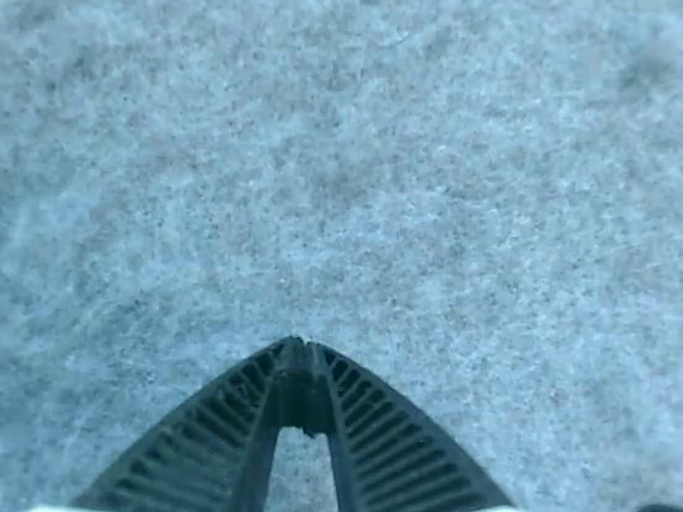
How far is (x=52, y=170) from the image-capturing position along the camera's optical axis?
0.471 ft

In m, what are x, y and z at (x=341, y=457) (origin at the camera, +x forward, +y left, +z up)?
(0.091, 0.000, -0.033)

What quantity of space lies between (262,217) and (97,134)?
0.049 meters

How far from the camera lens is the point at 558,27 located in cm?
14.3

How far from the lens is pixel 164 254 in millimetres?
139

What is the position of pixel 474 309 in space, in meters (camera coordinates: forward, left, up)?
(0.135, -0.032, -0.013)

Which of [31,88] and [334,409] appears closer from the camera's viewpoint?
[334,409]

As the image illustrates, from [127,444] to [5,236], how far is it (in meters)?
0.061

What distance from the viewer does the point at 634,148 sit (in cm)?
13.8

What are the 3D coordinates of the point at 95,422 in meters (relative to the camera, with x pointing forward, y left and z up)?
(0.134, 0.059, -0.040)

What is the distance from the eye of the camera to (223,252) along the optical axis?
139 millimetres

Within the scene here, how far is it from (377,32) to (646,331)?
10.0cm

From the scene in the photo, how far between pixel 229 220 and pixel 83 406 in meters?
0.057

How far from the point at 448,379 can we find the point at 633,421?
43 mm

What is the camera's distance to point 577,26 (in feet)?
0.468

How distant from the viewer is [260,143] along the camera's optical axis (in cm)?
14.2

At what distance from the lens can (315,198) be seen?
5.51 inches

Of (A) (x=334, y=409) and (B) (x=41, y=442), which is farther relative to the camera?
(B) (x=41, y=442)

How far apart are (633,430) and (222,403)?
9.4 centimetres

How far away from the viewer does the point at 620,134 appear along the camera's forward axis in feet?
0.455
